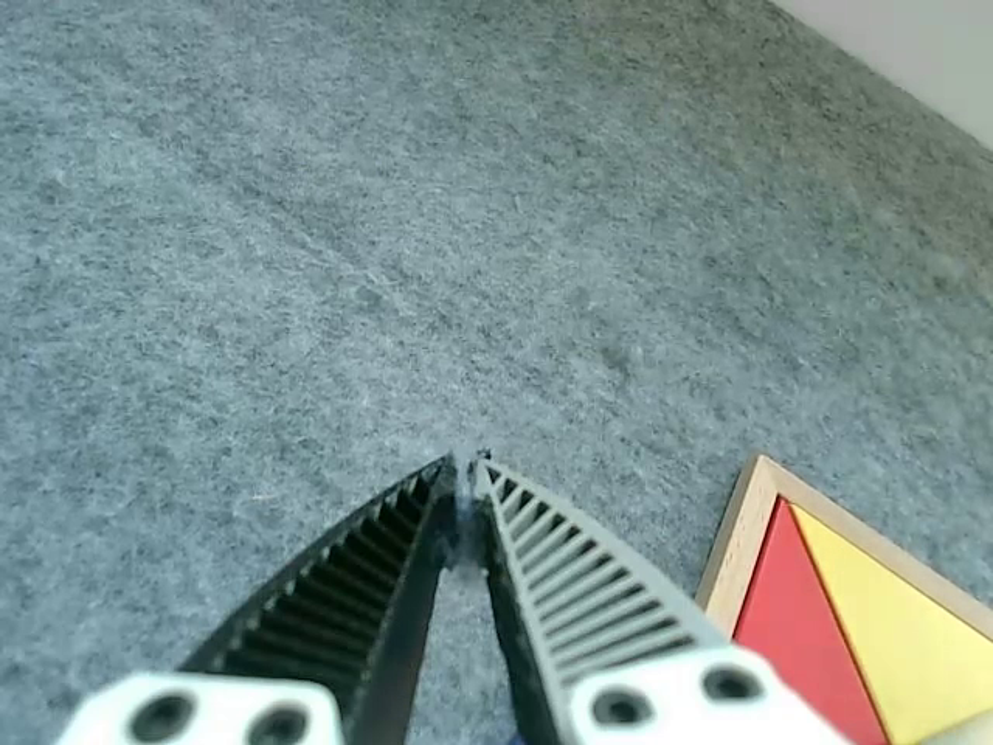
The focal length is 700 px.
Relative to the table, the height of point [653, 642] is 3.8 inches.
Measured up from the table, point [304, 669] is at 3.3 inches.
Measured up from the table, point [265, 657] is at 3.3 inches.
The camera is 6.8 inches above the table.
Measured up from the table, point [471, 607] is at 0.0 inches.
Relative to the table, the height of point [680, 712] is 4.2 inches.
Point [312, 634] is 3.1 inches above the table.
